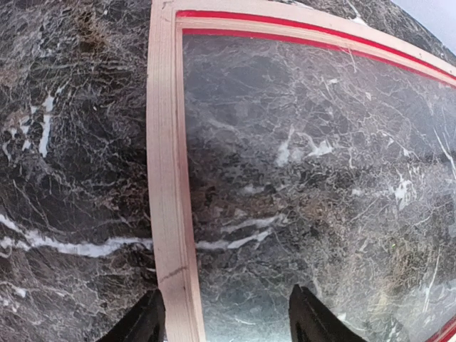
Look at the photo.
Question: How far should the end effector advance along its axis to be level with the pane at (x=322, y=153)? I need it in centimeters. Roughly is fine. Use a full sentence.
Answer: In the pointing direction, the distance still to close between the jaws and the pane at (x=322, y=153) is 8 centimeters.

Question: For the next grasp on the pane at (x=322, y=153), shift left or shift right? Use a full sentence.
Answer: Horizontally, the pane at (x=322, y=153) is offset from the gripper to the right.

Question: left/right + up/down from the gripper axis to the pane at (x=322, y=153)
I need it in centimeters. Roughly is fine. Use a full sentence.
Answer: The in-plane displacement from the gripper axis to the pane at (x=322, y=153) amounts to 6 centimeters to the right and 4 centimeters up.

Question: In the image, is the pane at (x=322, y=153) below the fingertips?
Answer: No.

